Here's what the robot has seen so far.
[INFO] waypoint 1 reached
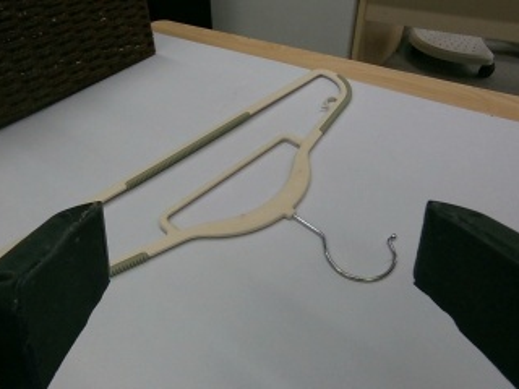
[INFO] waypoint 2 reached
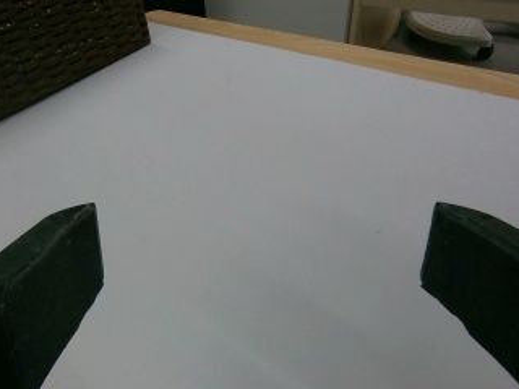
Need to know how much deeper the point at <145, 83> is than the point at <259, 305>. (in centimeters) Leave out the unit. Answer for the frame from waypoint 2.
21.0
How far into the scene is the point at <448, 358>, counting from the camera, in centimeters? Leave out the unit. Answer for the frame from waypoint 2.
19.2
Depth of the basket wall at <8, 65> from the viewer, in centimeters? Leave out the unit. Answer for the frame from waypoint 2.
36.7
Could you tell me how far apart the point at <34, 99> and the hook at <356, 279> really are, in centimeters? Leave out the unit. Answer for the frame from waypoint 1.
39.7
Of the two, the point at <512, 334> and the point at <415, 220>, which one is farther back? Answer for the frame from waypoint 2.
point at <415, 220>
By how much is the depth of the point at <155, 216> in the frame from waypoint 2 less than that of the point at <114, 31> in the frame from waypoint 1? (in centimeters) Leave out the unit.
17.3
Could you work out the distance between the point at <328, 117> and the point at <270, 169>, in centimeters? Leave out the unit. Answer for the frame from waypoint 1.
9.6
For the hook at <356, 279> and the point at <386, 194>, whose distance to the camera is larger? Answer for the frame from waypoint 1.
point at <386, 194>
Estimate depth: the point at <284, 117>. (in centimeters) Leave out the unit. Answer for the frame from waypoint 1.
37.5
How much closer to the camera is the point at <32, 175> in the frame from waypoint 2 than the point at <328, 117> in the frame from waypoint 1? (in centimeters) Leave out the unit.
5.4
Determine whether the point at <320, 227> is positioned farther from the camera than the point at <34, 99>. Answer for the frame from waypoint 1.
no
